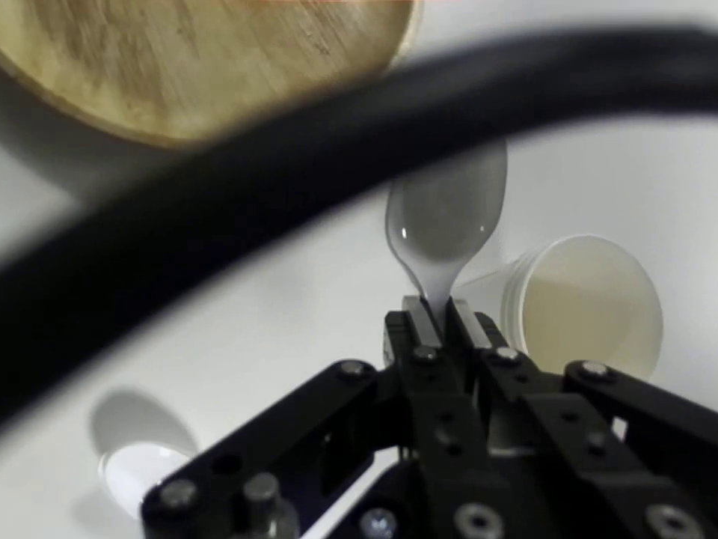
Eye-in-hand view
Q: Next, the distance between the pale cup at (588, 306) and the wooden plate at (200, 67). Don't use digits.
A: Twenty-four centimetres.
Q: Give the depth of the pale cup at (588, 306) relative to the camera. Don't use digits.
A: Twenty-six centimetres.
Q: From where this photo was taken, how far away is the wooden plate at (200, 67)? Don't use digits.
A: Twenty-eight centimetres.
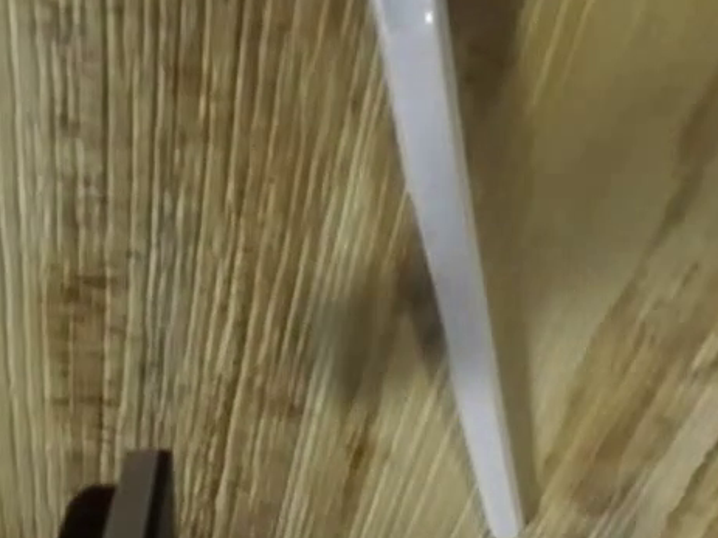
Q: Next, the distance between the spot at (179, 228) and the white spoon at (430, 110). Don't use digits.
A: Four centimetres.
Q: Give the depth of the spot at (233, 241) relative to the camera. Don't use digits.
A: Sixteen centimetres.
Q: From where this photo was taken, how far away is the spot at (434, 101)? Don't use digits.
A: Fifteen centimetres.
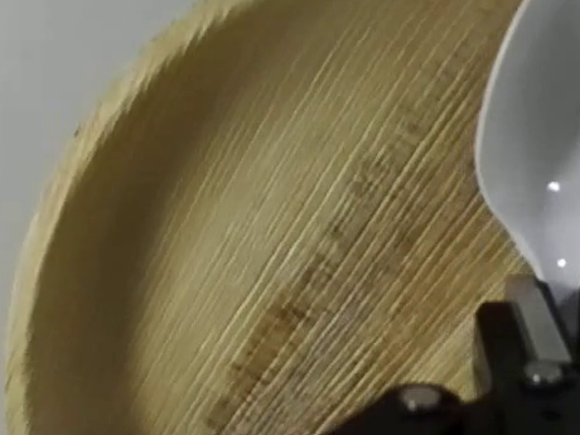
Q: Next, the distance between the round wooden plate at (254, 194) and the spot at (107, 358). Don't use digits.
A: Six centimetres.
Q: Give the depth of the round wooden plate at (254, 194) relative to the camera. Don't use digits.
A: Twenty-three centimetres.
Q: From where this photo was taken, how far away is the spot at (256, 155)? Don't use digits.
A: Twenty-three centimetres.
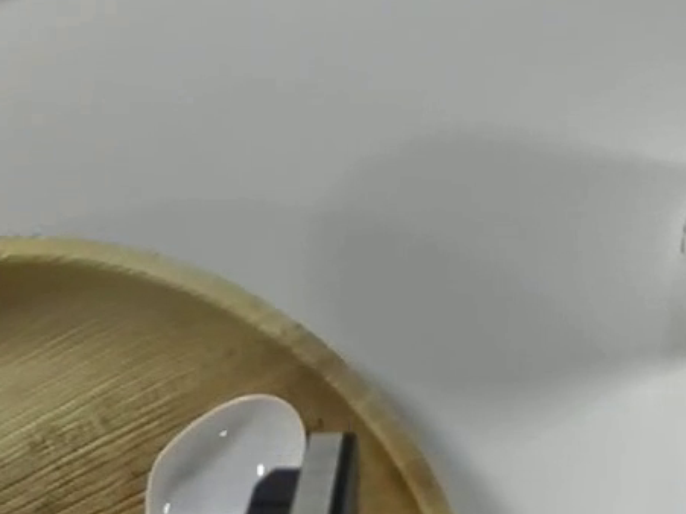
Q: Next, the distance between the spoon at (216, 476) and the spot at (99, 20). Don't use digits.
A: Fifteen centimetres.
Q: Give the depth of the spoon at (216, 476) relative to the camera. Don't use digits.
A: Thirty centimetres.
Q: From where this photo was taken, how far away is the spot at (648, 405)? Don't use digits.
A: Thirty-two centimetres.
